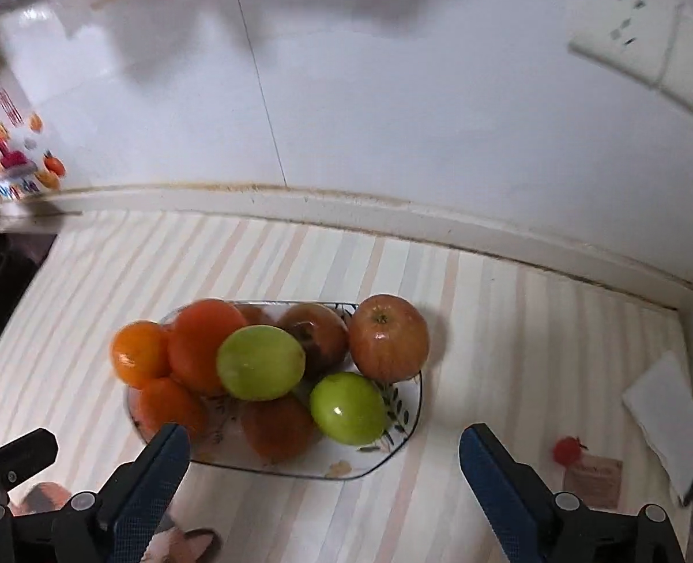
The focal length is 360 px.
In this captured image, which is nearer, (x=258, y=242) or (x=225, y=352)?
(x=225, y=352)

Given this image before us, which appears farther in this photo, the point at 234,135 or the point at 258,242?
the point at 258,242

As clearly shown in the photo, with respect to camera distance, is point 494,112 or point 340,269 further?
point 340,269

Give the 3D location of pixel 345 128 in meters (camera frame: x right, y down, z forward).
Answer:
(0.000, -0.151, 0.330)

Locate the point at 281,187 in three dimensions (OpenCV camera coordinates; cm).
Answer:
(-7.7, -11.5, 41.7)

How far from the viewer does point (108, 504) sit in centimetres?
5.8

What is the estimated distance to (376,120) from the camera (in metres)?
0.31

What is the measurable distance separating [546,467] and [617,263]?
24.8cm

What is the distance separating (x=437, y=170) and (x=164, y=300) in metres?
0.34

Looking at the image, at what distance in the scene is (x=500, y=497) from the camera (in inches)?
2.95

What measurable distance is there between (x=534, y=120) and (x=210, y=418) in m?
0.40

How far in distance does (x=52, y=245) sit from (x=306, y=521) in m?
0.61

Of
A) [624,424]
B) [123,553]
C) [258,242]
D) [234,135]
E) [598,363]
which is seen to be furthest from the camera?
[258,242]

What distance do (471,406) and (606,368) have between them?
16.9 cm

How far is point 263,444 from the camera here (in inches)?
9.35

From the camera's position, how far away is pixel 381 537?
0.754 ft

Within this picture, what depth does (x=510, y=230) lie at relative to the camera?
0.36m

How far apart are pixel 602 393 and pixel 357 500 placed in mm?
267

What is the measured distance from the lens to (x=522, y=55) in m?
0.22

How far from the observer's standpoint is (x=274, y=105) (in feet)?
1.06

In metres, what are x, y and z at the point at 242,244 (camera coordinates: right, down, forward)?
(-0.127, -0.047, 0.426)

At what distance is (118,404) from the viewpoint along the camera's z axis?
1.011 ft

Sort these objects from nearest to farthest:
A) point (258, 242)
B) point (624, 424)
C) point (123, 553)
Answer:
point (123, 553) → point (624, 424) → point (258, 242)
